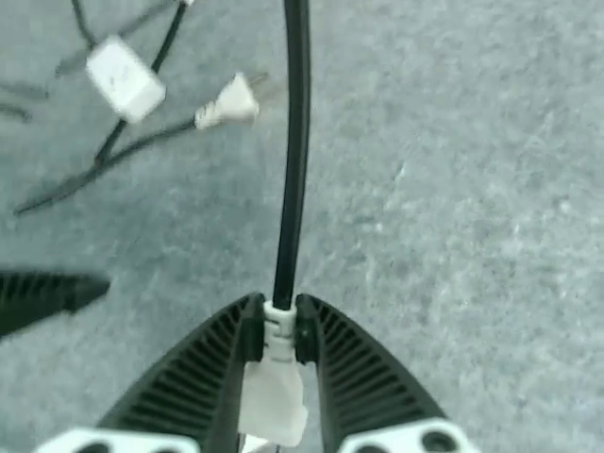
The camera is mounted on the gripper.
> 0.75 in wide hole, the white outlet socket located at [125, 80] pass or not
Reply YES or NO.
NO.
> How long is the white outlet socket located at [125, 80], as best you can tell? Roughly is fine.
Somewhere around 2 in.
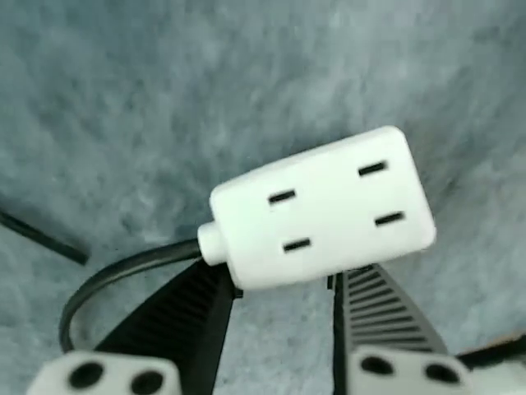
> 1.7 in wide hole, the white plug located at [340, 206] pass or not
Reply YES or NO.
YES.
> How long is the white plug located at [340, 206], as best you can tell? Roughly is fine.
Somewhere around 2 in.
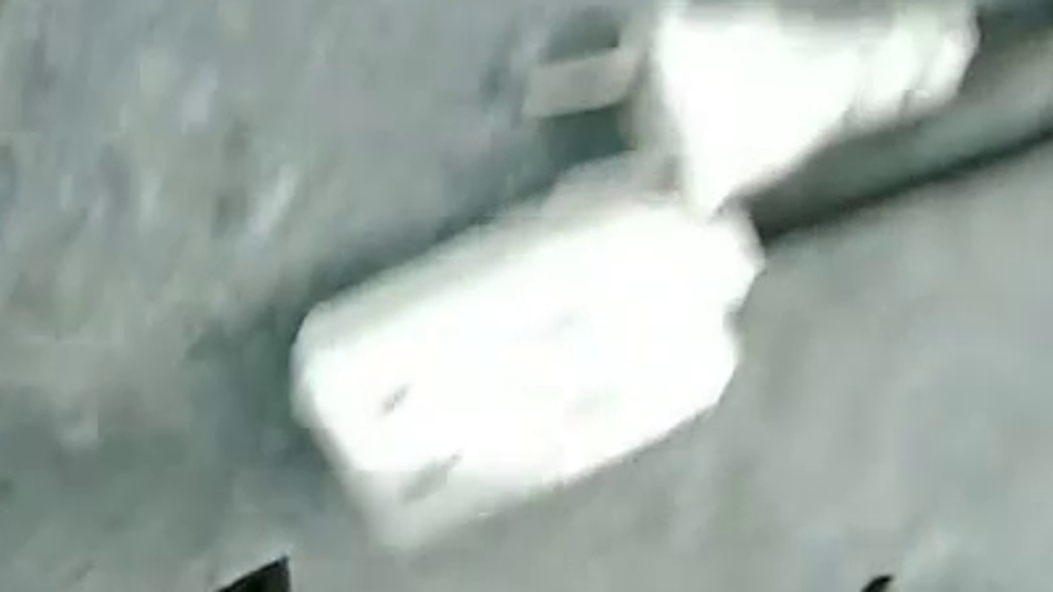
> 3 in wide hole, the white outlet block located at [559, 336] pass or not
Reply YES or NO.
YES.
